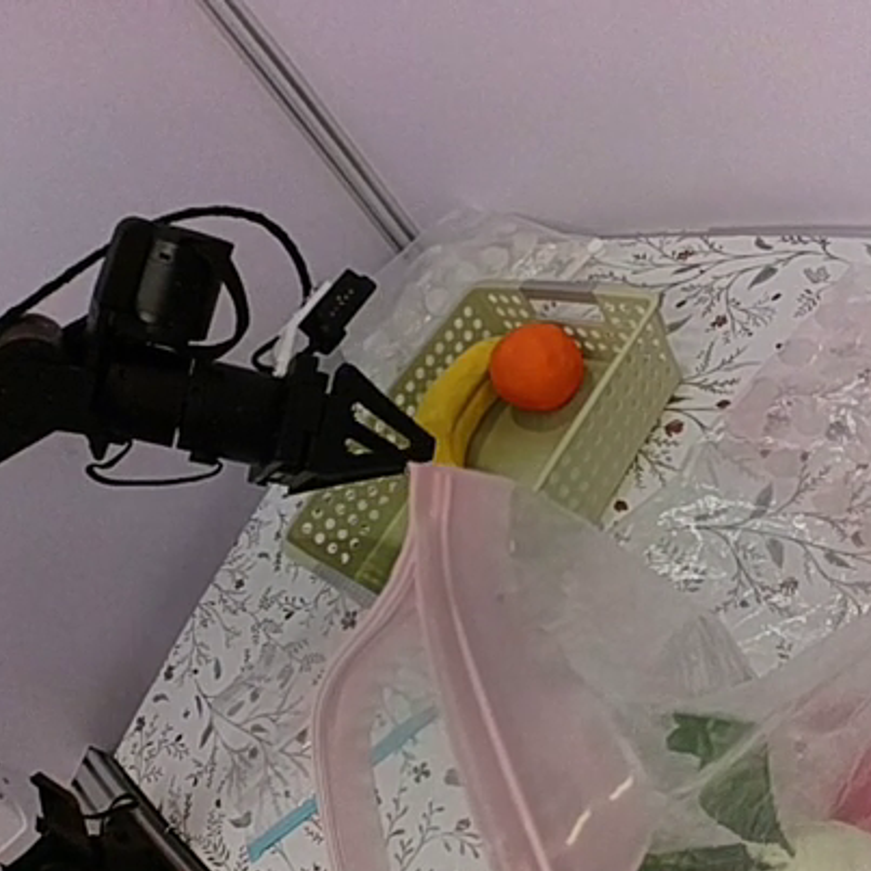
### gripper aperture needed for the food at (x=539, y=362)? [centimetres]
Around 7.6 cm.

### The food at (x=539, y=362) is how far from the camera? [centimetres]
Around 57.0 cm.

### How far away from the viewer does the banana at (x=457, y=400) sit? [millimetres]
Around 600 mm.

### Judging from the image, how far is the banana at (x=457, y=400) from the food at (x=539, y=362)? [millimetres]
Around 78 mm.

